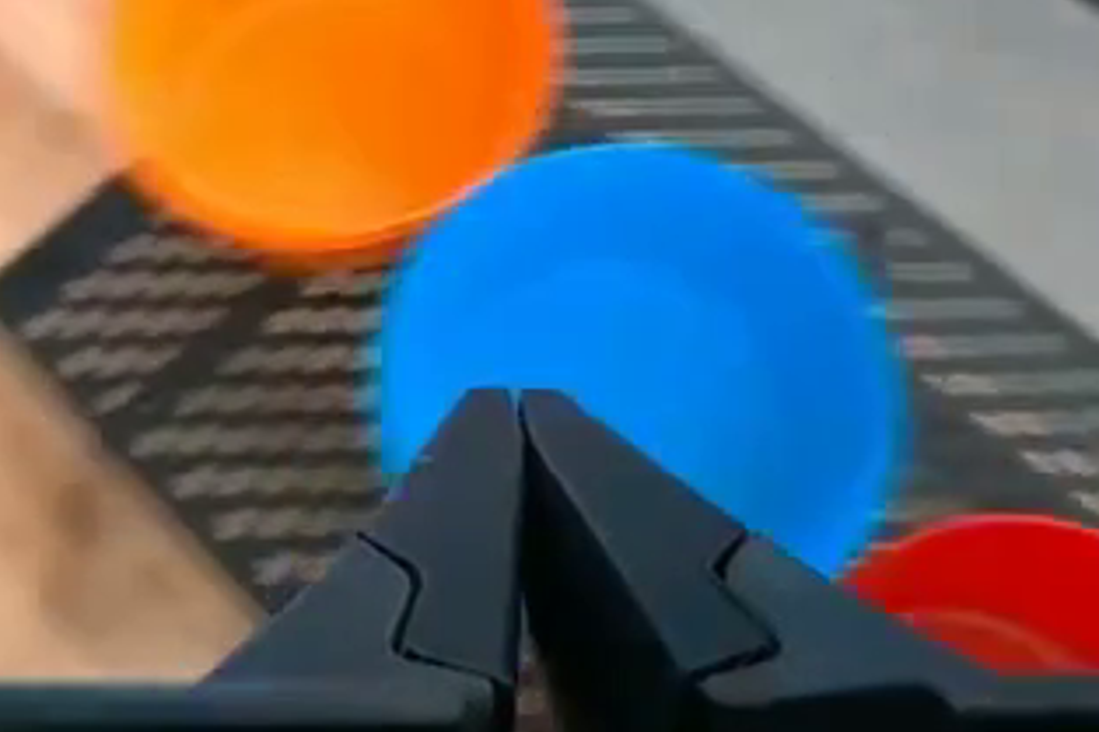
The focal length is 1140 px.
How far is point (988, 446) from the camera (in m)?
0.305
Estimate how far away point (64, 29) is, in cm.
51.9
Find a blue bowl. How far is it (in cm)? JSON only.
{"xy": [642, 351], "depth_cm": 29.6}
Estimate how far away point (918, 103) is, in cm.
147.4
